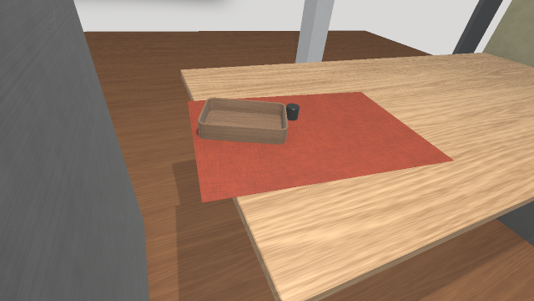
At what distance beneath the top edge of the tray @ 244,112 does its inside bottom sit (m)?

0.04 metres

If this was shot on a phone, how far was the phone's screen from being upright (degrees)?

37 deg

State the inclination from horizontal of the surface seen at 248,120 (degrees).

0 deg

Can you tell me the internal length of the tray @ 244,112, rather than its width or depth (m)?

0.20 metres

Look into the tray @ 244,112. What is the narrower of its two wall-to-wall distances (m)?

0.13 metres

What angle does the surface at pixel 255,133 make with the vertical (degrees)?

0 deg

